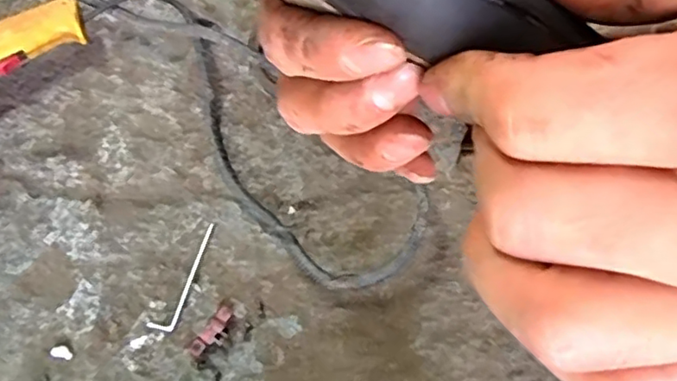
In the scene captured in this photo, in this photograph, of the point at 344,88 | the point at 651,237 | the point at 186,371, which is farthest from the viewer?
the point at 186,371

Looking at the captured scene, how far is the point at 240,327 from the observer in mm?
446

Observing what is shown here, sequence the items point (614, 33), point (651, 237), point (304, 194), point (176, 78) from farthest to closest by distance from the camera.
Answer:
point (176, 78), point (304, 194), point (614, 33), point (651, 237)

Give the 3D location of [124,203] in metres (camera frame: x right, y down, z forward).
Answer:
(-0.170, 0.010, 0.490)

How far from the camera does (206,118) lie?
0.511 metres

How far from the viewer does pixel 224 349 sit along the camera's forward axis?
438 mm

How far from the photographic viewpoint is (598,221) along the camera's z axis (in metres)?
0.120

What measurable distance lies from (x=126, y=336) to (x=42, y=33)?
0.272 metres

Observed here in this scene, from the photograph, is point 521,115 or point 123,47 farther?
point 123,47

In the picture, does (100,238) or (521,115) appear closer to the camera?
(521,115)

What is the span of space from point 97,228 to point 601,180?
43.3 centimetres

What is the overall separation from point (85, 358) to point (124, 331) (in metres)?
0.030

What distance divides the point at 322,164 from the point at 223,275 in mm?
118

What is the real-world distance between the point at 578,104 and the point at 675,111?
0.017 m

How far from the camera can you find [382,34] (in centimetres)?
15.5

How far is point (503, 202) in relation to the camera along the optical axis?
5.15 inches

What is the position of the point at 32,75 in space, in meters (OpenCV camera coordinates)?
(-0.274, -0.103, 0.545)

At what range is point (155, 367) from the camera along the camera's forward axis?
43.5cm

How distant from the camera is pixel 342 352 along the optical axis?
0.437 m

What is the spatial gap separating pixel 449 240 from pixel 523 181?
34.9 cm

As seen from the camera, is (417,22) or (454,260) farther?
(454,260)

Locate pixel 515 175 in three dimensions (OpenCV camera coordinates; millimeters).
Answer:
(39, -3, 131)

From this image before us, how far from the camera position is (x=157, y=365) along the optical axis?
0.435m
